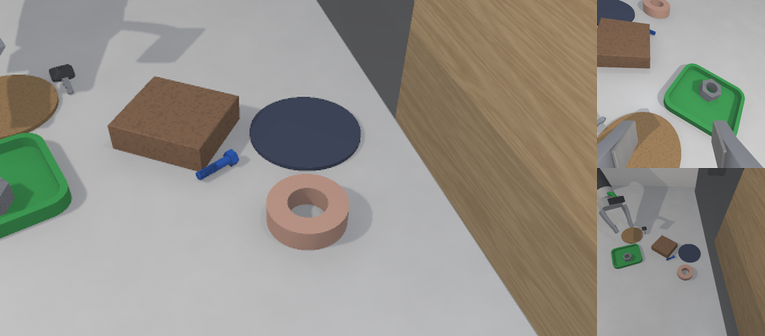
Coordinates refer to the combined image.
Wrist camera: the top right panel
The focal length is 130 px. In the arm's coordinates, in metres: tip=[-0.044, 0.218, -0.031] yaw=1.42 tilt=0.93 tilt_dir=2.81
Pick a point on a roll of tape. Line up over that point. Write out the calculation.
Roll of tape: pixel (656, 10)
Going straight down, the gripper lands at: (666, 143)
Gap right in the picture ≈ -0.051 m
Gap up in the picture ≈ 0.274 m
Picture right, in the arm's axes = (cos(yaw), sin(yaw)) = (cos(1.42), sin(1.42)) = (0.150, 0.989)
Picture up, in the arm's axes = (-sin(yaw), cos(yaw)) = (-0.989, 0.150)
Move = gap right × picture right + gap up × picture up = -0.051 × (0.150, 0.989) + 0.274 × (-0.989, 0.150) = (-0.279, -0.009) m
New position = tip + move = (-0.044, 0.218) + (-0.279, -0.009) = (-0.323, 0.209) m
Length of the move = √((-0.279)² + (-0.009)²) = 0.279 m
Already lined up (within 0.02 m)? 0.279 ≥ 0.02, so no
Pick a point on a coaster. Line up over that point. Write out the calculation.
Coaster: pixel (651, 141)
Going straight down, the gripper lands at: (666, 143)
Gap right in the picture ≈ -0.017 m
Gap up in the picture ≈ 0.001 m
Picture right, in the arm's axes = (cos(yaw), sin(yaw)) = (cos(1.42), sin(1.42)) = (0.150, 0.989)
Picture up, in the arm's axes = (-sin(yaw), cos(yaw)) = (-0.989, 0.150)
Move = gap right × picture right + gap up × picture up = -0.017 × (0.150, 0.989) + 0.001 × (-0.989, 0.150) = (-0.004, -0.017) m
New position = tip + move = (-0.044, 0.218) + (-0.004, -0.017) = (-0.048, 0.201) m
Length of the move = √((-0.004)² + (-0.017)²) = 0.017 m
Already lined up (within 0.02 m)? 0.017 < 0.02, so yes
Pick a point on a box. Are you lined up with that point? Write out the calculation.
Box: pixel (621, 44)
Going straight down, the gripper lands at: (666, 143)
Gap right in the picture ≈ -0.085 m
Gap up in the picture ≈ 0.133 m
Picture right, in the arm's axes = (cos(yaw), sin(yaw)) = (cos(1.42), sin(1.42)) = (0.150, 0.989)
Picture up, in the arm's axes = (-sin(yaw), cos(yaw)) = (-0.989, 0.150)
Move = gap right × picture right + gap up × picture up = -0.085 × (0.150, 0.989) + 0.133 × (-0.989, 0.150) = (-0.144, -0.064) m
New position = tip + move = (-0.044, 0.218) + (-0.144, -0.064) = (-0.188, 0.154) m
Length of the move = √((-0.144)² + (-0.064)²) = 0.158 m
Lined up (within 0.02 m)? 0.158 ≥ 0.02, so no
